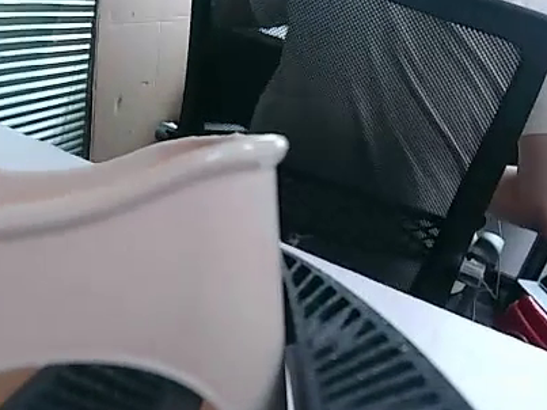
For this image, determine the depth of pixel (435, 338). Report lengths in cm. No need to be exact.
42 centimeters
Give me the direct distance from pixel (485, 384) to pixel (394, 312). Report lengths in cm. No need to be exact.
7 centimeters
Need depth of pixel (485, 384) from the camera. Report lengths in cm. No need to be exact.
39 centimeters
